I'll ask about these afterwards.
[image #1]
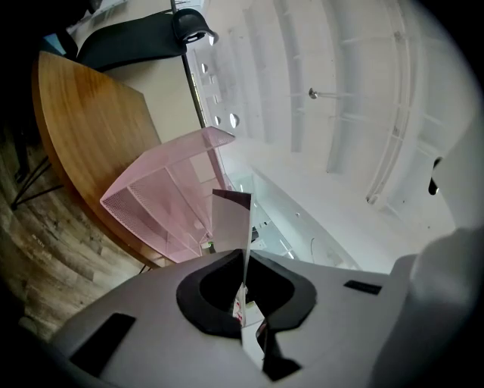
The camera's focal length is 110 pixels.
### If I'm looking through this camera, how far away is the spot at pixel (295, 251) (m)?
Around 3.14 m.

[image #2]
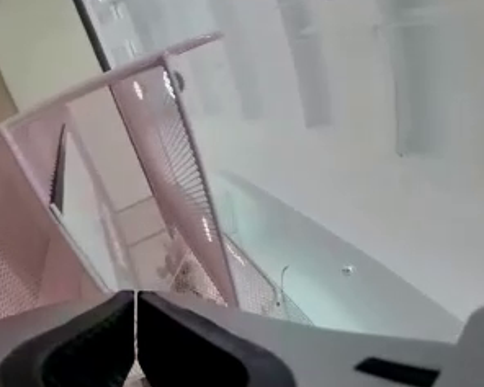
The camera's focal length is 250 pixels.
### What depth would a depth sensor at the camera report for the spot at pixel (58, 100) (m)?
The spot at pixel (58, 100) sits about 0.09 m away.

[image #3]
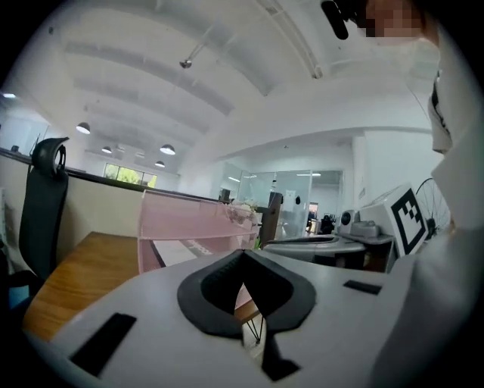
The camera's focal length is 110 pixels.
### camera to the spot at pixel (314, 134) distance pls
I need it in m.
Roughly 1.38 m from the viewpoint.

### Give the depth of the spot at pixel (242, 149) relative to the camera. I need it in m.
2.37 m, roughly.

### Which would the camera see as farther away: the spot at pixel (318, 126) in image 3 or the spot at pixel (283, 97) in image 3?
The spot at pixel (283, 97) in image 3 sits farther back.

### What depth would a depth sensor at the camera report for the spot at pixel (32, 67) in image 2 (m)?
0.41 m.

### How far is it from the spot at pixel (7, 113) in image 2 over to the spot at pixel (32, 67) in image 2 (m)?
Around 0.16 m, point to point.

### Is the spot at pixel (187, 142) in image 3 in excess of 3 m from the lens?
Yes.

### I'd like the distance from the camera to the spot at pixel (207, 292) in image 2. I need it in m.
Roughly 0.52 m.

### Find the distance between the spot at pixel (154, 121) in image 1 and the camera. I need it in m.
I'd estimate 0.47 m.

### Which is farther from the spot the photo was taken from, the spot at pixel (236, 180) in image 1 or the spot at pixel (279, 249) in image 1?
I think the spot at pixel (236, 180) in image 1.

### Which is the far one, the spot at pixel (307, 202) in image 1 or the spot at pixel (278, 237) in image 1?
The spot at pixel (278, 237) in image 1 is deeper.

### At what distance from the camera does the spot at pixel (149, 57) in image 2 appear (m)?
It's 0.11 m away.

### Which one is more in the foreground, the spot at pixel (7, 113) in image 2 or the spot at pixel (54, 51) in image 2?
The spot at pixel (7, 113) in image 2 is the nearer one.

